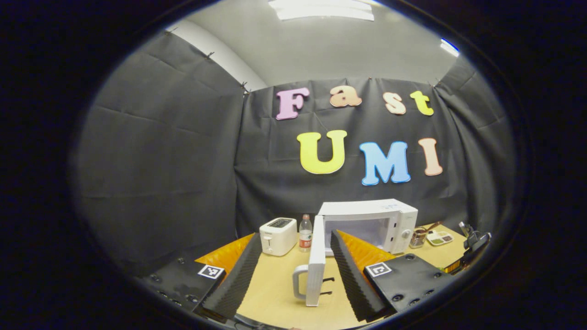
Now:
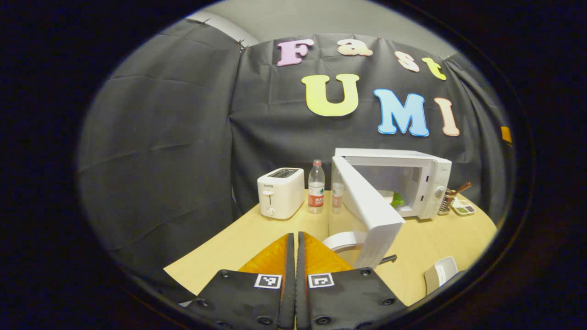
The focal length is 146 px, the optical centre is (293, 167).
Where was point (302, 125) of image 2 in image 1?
[297, 180]
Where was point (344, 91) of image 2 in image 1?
[333, 149]
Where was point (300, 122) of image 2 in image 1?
[295, 177]
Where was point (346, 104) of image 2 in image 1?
[333, 162]
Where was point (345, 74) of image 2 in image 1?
[335, 130]
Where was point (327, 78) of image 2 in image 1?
[319, 135]
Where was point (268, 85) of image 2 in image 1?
[268, 141]
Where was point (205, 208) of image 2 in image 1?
[213, 244]
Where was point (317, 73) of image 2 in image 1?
[310, 130]
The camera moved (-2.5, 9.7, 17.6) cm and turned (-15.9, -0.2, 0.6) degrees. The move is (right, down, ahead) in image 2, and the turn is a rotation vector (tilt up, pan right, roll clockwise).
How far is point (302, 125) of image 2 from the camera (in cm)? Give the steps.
In image 1: (297, 180)
Lens distortion: too large to triangulate
Depth ~ 80.0 cm
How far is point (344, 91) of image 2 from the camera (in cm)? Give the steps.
In image 1: (333, 149)
Lens distortion: too large to triangulate
Depth ~ 70.9 cm
